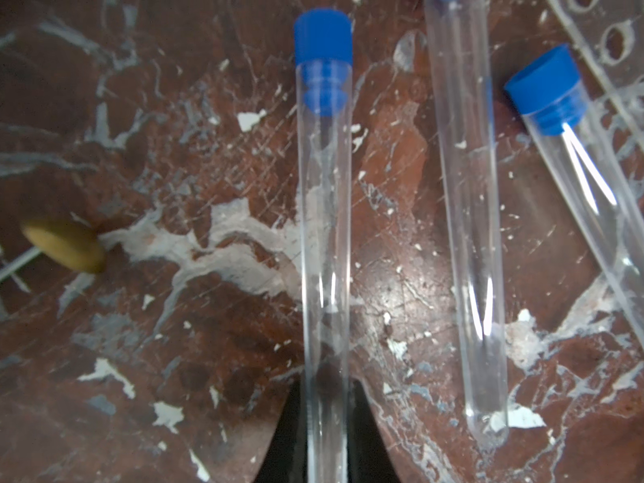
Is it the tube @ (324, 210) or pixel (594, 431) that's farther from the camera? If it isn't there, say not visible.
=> pixel (594, 431)
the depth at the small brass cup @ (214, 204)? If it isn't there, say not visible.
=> not visible
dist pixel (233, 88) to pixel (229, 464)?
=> 11.9 cm
